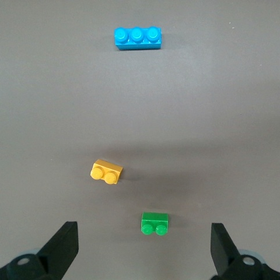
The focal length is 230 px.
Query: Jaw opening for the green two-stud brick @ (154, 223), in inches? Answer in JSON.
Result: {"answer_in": 2.5}
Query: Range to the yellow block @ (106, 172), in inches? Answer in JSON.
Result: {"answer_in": 19.7}
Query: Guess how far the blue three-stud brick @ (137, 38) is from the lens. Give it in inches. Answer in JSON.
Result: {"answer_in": 17.6}
